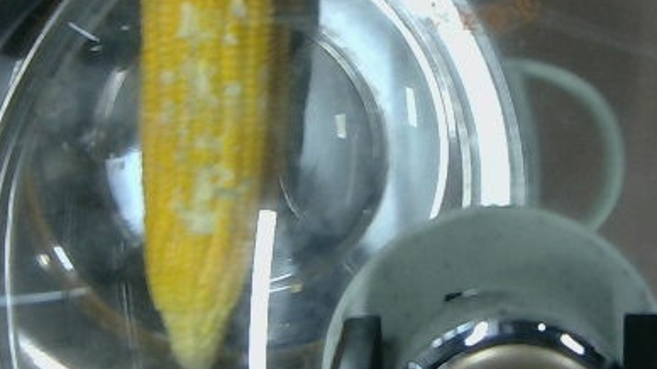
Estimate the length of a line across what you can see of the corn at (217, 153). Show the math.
True size ≈ 4.3 cm
Edge pixels: (143, 153), (268, 153)
Size in pixels = 268 − 143 = 125 px
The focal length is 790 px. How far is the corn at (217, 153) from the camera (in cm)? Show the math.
Distance = focal length × true size ÷ size in pixels = 790 × 4.3 ÷ 125 = 27.2 cm
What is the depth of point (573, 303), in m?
0.15
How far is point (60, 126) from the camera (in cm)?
20.7
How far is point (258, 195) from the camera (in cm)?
28.9
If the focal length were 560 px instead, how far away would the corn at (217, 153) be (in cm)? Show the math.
Distance = focal length × true size ÷ size in pixels = 560 × 4.3 ÷ 125 = 19.3 cm
